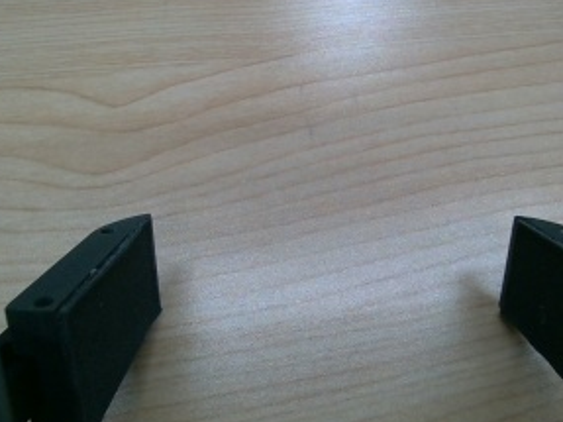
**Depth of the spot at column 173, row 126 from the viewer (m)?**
0.128 m

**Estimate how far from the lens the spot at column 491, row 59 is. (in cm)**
14.0 cm

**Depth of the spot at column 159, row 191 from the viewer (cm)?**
11.7 cm

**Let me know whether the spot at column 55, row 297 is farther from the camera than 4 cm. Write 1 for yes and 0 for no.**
1

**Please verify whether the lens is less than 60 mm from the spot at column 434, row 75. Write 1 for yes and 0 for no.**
0

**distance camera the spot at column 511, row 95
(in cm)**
13.3 cm

